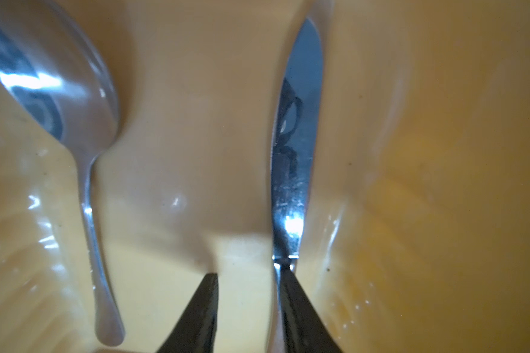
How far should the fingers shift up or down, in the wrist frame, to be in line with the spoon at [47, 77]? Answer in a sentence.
Moving 3 inches up aligns it.
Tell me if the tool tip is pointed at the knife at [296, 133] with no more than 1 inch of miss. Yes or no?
no
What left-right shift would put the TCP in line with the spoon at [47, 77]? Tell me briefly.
Roughly 2 inches left for the spoon at [47, 77].
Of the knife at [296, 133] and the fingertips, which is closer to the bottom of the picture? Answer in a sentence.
The fingertips are nearer the bottom of the picture than the knife at [296, 133].
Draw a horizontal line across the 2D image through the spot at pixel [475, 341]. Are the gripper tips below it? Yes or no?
No.
